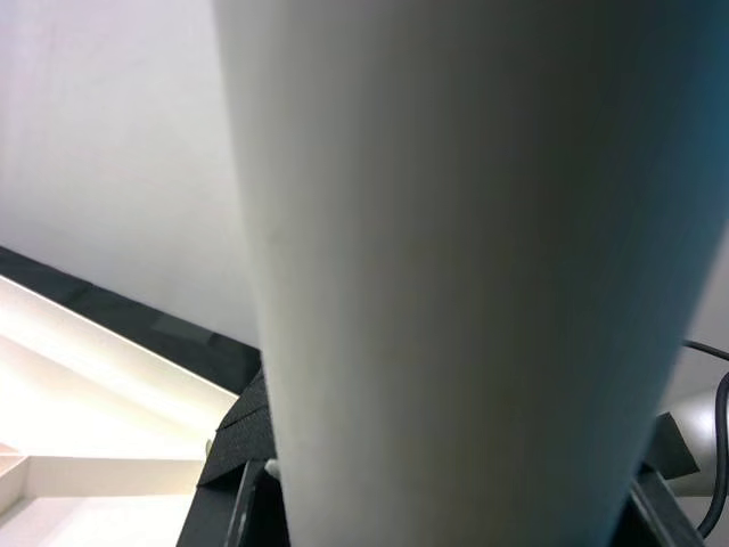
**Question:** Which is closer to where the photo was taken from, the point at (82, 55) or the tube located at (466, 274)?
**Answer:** the tube located at (466, 274)

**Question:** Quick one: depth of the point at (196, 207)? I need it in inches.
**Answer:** about 18.9 inches

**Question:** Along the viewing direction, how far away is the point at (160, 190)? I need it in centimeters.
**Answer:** about 47.0 centimeters

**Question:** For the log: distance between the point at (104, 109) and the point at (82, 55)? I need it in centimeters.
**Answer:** about 4.8 centimeters

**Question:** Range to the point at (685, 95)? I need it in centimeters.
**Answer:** about 3.7 centimeters

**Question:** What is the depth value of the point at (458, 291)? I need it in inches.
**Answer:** about 1.6 inches

